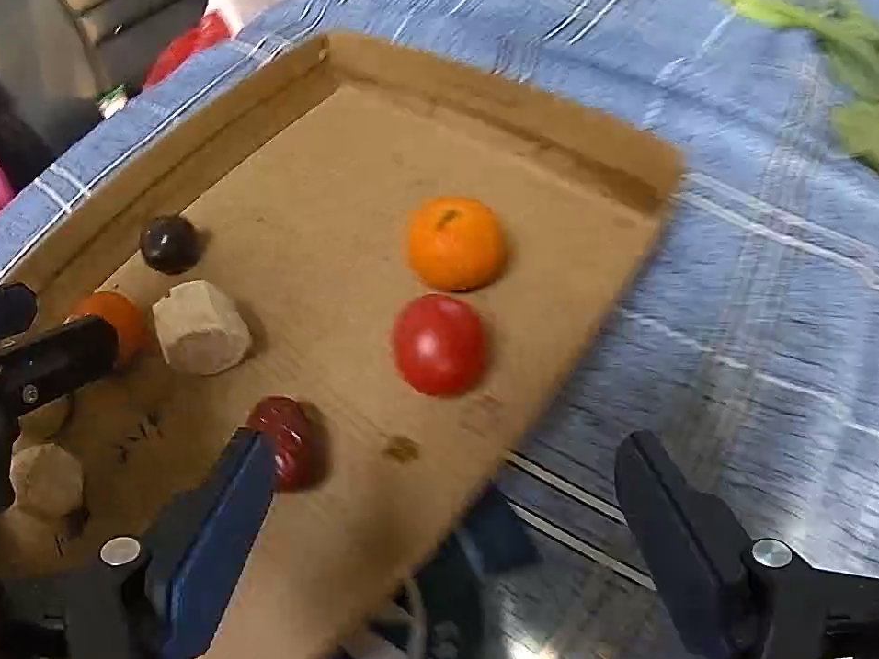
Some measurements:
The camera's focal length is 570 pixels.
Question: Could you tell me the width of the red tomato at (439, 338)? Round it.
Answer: ~0.03 m

